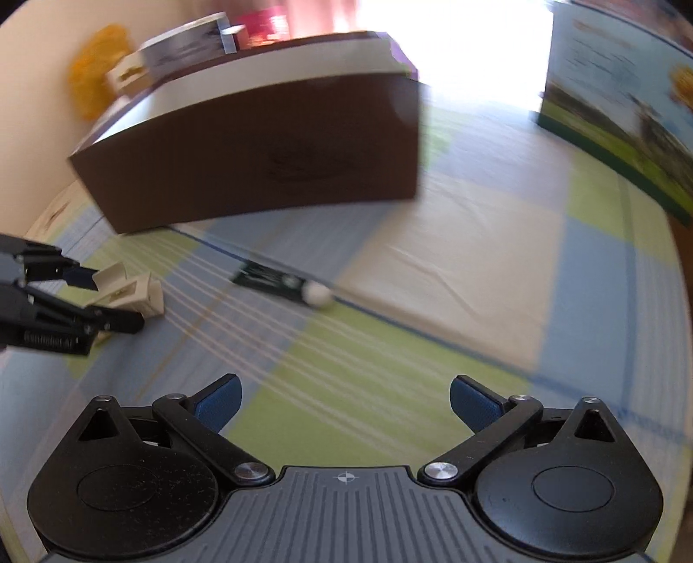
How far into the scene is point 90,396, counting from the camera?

193 mm

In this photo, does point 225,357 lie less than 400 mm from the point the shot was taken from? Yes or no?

Yes

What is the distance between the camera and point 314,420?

177 mm

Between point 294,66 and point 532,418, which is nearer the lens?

Point 532,418

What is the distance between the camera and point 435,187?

285 mm

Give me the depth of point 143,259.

280 mm

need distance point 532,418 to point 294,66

476 mm

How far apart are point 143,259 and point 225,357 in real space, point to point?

164 mm

